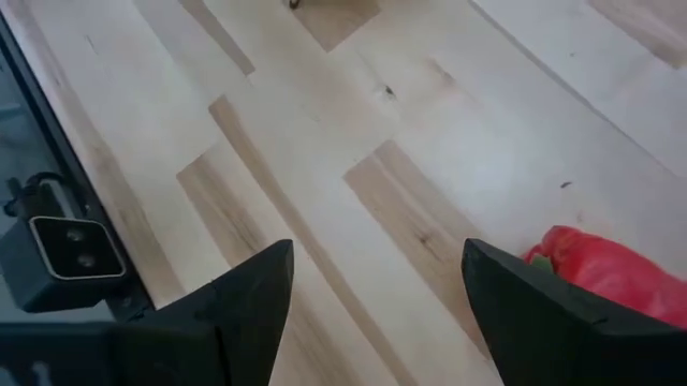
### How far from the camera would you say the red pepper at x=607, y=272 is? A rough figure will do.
about 13 centimeters

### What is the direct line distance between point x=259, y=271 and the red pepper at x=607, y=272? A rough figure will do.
about 13 centimeters

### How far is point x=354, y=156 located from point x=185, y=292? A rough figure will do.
about 13 centimeters

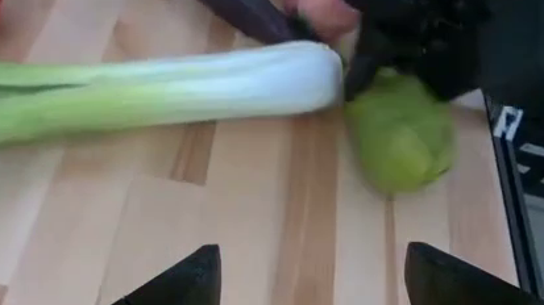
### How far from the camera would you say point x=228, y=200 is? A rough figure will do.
about 27 centimeters

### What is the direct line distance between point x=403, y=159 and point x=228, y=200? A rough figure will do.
about 12 centimeters

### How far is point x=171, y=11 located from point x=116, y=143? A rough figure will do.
about 13 centimeters

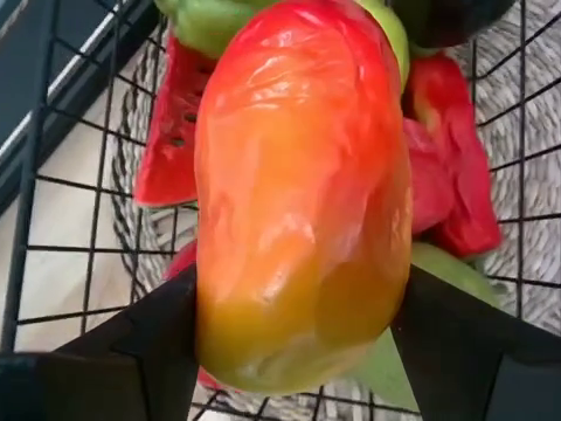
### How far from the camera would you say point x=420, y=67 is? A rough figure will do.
about 21 centimeters

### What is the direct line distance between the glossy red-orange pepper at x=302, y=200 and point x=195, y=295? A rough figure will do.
about 4 centimeters

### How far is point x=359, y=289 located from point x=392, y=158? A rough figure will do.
about 3 centimeters

